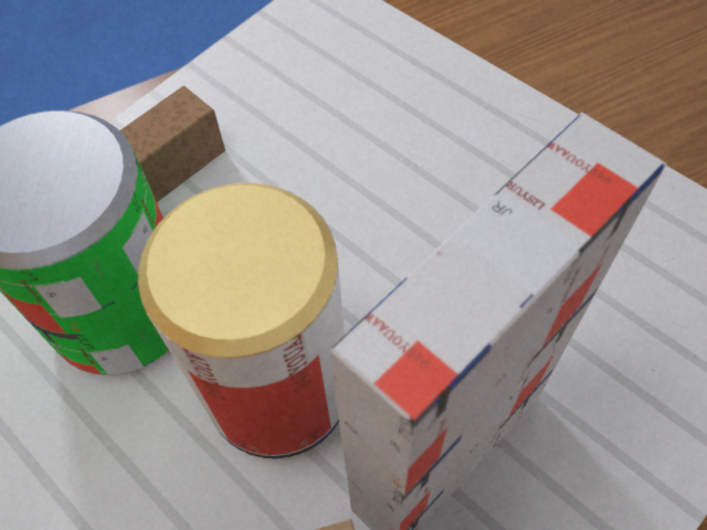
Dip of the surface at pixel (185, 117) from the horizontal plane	0 deg
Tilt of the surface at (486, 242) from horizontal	0 deg
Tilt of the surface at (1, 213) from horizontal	0 deg
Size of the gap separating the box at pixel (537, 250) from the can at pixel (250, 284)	2.9 cm
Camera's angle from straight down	30 deg
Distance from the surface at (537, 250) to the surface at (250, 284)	9.4 cm
